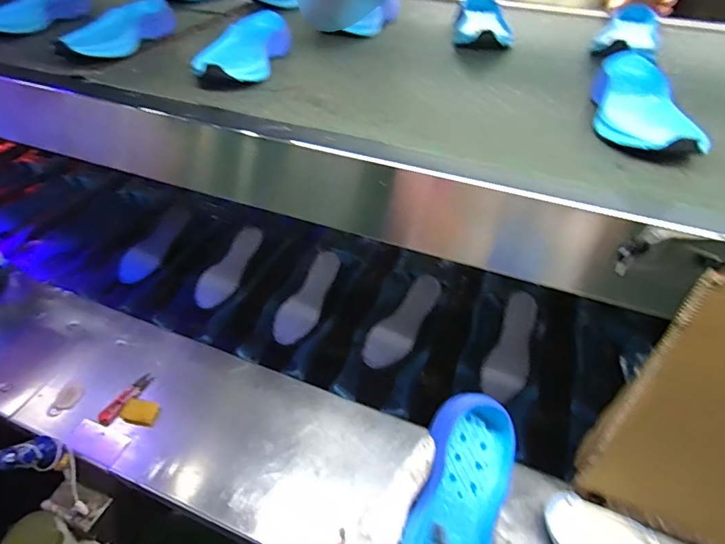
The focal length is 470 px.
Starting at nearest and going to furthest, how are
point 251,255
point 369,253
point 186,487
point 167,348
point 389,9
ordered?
point 186,487, point 167,348, point 389,9, point 251,255, point 369,253

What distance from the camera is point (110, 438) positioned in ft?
2.204

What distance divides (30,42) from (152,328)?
511 mm

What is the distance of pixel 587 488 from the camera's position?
656 mm

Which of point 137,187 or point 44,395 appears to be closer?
point 44,395

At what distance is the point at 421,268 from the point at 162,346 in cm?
57.5

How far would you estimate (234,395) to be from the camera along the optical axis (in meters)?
0.741

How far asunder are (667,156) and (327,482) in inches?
22.84

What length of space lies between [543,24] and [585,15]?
17.7 cm

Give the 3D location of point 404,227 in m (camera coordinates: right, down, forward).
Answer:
(0.088, -0.095, 1.005)

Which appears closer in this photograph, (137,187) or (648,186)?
(648,186)

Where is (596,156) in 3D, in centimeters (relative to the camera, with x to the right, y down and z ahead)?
(24.9, -12.3, 51.5)

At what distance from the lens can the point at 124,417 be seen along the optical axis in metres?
0.696

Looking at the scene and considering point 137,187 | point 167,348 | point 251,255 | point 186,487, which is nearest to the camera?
point 186,487

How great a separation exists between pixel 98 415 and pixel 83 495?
4.41 inches

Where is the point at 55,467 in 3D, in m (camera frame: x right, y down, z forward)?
(-0.429, 0.272, 0.633)

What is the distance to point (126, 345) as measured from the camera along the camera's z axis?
80.3cm

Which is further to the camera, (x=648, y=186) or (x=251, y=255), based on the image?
(x=251, y=255)

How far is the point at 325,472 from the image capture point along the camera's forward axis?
66.2 cm

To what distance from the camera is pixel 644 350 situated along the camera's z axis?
92.2 centimetres

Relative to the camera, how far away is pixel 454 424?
0.449 meters

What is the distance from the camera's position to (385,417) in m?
0.739

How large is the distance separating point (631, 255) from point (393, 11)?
681 millimetres
